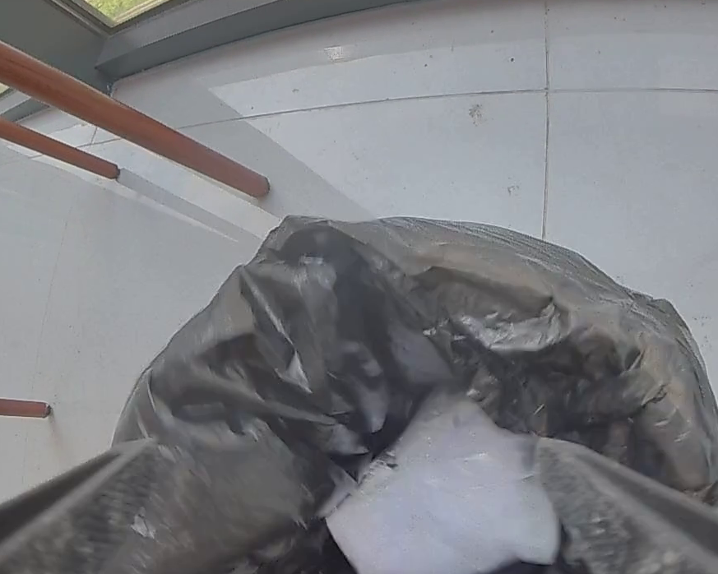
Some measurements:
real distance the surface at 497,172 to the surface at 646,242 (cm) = 14.5
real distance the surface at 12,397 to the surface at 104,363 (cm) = 35.5
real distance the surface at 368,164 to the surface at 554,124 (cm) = 19.0
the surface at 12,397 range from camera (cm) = 69.9
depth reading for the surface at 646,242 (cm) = 31.0
